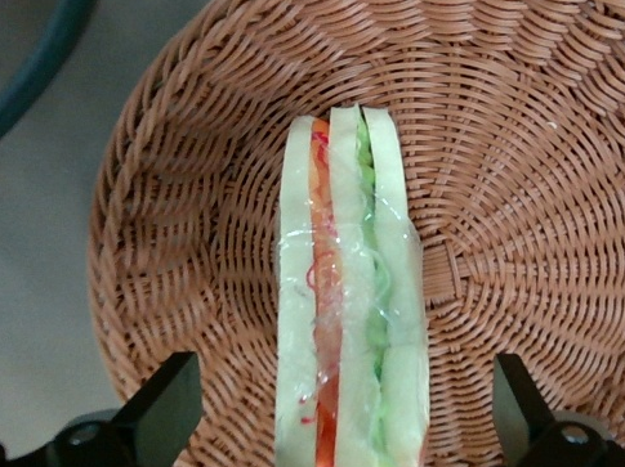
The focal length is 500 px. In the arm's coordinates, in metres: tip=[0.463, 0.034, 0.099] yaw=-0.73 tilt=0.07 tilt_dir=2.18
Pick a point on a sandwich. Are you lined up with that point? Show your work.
Sandwich: at (351, 324)
Where the gripper would land: (350, 360)
Offset right in the picture ≈ 0.000 m
Offset up in the picture ≈ 0.011 m
Picture right, in the arm's axes = (cos(yaw), sin(yaw)) = (cos(-0.73), sin(-0.73)) = (0.745, -0.667)
Picture up, in the arm's axes = (-sin(yaw), cos(yaw)) = (0.667, 0.745)
Move = offset right × picture right + offset up × picture up = 0.000 × (0.745, -0.667) + 0.011 × (0.667, 0.745) = (0.007, 0.008) m
Goal = tip + move = (0.463, 0.034) + (0.007, 0.008) = (0.470, 0.042) m
Distance to move = √(0.007² + 0.008²) = 0.011 m
Lined up (within 0.02 m)? 0.011 < 0.02, so yes
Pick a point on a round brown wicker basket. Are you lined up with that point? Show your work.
Round brown wicker basket: at (590, 143)
Where the gripper would land: (350, 360)
Offset right in the picture ≈ 0.102 m
Offset up in the picture ≈ 0.066 m
Picture right, in the arm's axes = (cos(yaw), sin(yaw)) = (cos(-0.73), sin(-0.73)) = (0.745, -0.667)
Picture up, in the arm's axes = (-sin(yaw), cos(yaw)) = (0.667, 0.745)
Move = offset right × picture right + offset up × picture up = 0.102 × (0.745, -0.667) + 0.066 × (0.667, 0.745) = (0.120, -0.019) m
Goal = tip + move = (0.463, 0.034) + (0.120, -0.019) = (0.583, 0.015) m
Distance to move = √(0.120² + (-0.019)²) = 0.121 m
Lined up (within 0.02 m)? 0.121 ≥ 0.02, so no
